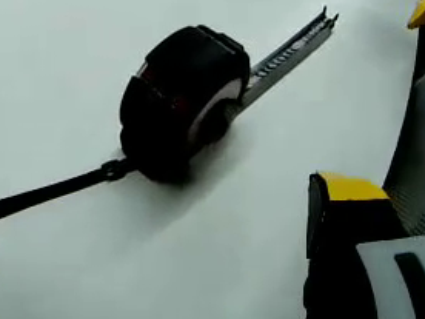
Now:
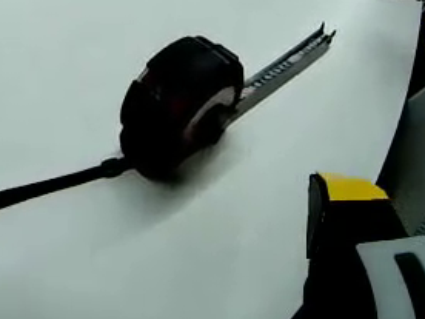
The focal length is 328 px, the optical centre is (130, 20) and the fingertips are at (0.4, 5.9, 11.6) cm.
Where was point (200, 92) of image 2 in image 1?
[205, 87]
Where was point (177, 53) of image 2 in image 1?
[179, 45]
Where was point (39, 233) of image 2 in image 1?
[42, 241]
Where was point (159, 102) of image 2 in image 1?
[161, 99]
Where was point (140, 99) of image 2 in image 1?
[141, 96]
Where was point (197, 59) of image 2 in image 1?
[200, 51]
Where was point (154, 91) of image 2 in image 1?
[156, 87]
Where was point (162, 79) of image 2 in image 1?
[163, 74]
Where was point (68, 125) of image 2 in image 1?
[67, 126]
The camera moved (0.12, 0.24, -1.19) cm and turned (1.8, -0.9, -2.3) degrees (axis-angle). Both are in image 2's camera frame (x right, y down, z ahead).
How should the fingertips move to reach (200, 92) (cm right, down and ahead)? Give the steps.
Same point in image 1: (205, 87)
Lens distortion: small
Corrected for the turn = (205, 87) rotated by (-1.8, 0.9, 2.3) degrees = (208, 101)
Shift in y = 101 - 92 = 9 px, too small to triangulate
Estimated depth ~ 17.7 cm
Right of the camera ~ 3.9 cm
Down from the camera ~ 4.0 cm
Offset = (right, down, depth) - fingertips = (3.9, 4.0, 17.7) - (0.4, 5.9, 11.6) = (3.5, -1.9, 6.1) cm
Between the fingers? no
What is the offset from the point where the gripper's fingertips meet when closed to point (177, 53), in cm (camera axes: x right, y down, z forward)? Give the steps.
Same point in image 1: (179, 45)
Lens distortion: small
Corrected for the turn = (179, 45) rotated by (-1.8, 0.9, 2.3) degrees = (183, 58)
Shift in x = 183 - 177 = 6 px, too small to triangulate
Estimated depth ~ 19.6 cm
Right of the camera = (x - centre x) * depth / focal length = (177 - 130) * 19.6 / 328 = 2.8 cm
Down from the camera = (y - centre y) * depth / focal length = (53 - 20) * 19.6 / 328 = 2.0 cm
Offset = (right, down, depth) - fingertips = (2.8, 2.0, 19.6) - (0.4, 5.9, 11.6) = (2.4, -3.9, 8.0) cm
Between the fingers? no
